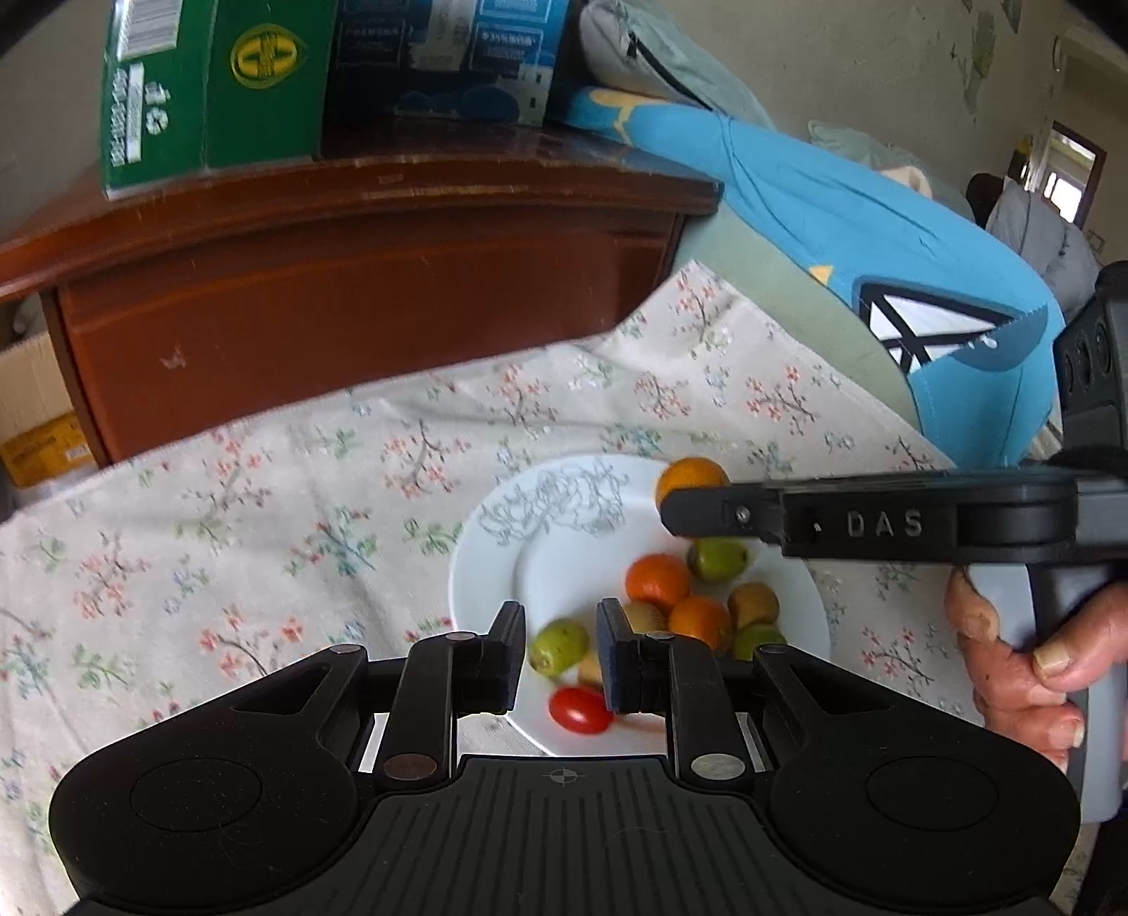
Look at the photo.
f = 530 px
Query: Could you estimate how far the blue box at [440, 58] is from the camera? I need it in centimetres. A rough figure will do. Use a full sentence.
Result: The camera is separated from the blue box at [440, 58] by 36 cm.
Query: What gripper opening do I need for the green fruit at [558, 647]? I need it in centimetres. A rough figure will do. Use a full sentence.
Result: The green fruit at [558, 647] measures 3 cm across.
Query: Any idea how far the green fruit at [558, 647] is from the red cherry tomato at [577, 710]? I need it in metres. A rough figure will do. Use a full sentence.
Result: A string stretched from the green fruit at [558, 647] to the red cherry tomato at [577, 710] would measure 0.03 m.
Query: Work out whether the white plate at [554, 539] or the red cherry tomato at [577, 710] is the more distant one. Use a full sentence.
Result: Comparing the white plate at [554, 539] with the red cherry tomato at [577, 710], the object at greater depth is the white plate.
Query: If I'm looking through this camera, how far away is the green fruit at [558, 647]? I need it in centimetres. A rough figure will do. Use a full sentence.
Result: The depth of the green fruit at [558, 647] is 21 cm.
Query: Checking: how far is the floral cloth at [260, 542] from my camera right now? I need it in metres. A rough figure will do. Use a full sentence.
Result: From where the picture was taken, the floral cloth at [260, 542] is about 0.24 m away.
